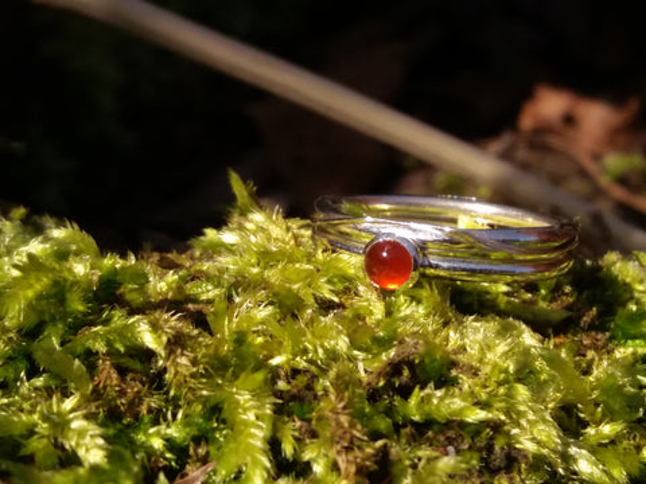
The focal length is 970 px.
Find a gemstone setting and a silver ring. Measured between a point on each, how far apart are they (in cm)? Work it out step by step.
Gemstone setting: pixel (389, 261), depth ≈ 7.2 cm
Silver ring: pixel (444, 238), depth ≈ 7.5 cm
Gap in the image plane ≈ 0.5 cm
Depth gap = 7.5 - 7.2 = 0.3 cm
Straight-line distance = sqrt(gap in the image plane^2 + depth gap^2) = sqrt(0.5^2 + 0.3^2) = 0.6 cm
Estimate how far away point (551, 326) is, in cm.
7.6
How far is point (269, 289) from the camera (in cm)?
7.1
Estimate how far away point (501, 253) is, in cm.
7.6
